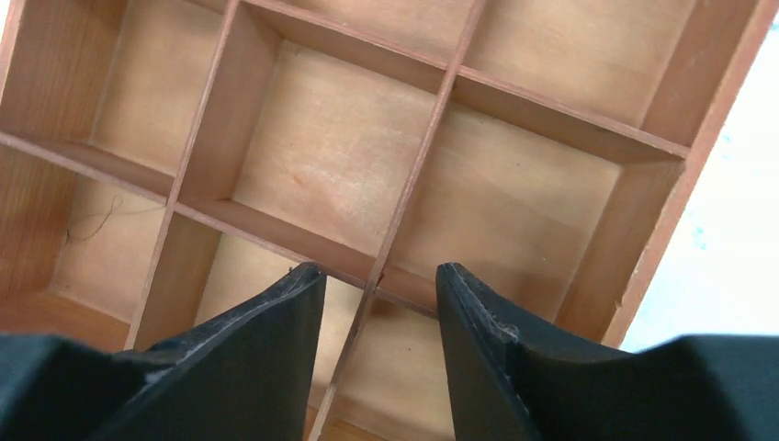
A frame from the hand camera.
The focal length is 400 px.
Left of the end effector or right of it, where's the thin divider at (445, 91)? Right
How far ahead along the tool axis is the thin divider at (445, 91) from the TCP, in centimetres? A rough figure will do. 3 centimetres
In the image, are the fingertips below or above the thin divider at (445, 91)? Below
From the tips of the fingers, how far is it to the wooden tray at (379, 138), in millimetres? 61 millimetres
